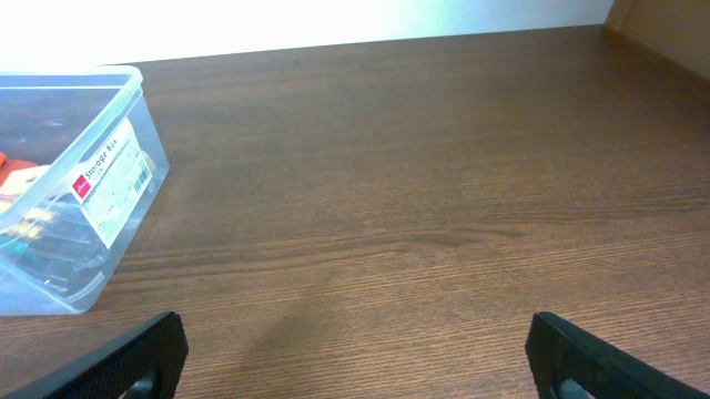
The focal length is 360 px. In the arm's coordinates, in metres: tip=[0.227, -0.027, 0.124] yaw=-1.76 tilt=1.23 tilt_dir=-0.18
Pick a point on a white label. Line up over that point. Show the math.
White label: at (109, 178)
Where the gripper would land: below the picture
Offset right in the picture ≈ -0.171 m
Offset up in the picture ≈ 0.141 m
Picture right, in the arm's axes = (cos(yaw), sin(yaw)) = (cos(-1.76), sin(-1.76)) = (-0.188, -0.982)
Picture up, in the arm's axes = (-sin(yaw), cos(yaw)) = (0.982, -0.188)
Move = offset right × picture right + offset up × picture up = -0.171 × (-0.188, -0.982) + 0.141 × (0.982, -0.188) = (0.171, 0.141) m
Goal = tip + move = (0.227, -0.027) + (0.171, 0.141) = (0.398, 0.114) m
Distance to move = √(0.171² + 0.141²) = 0.222 m
Lined up before moving (within 0.02 m)? 0.222 ≥ 0.02, so no
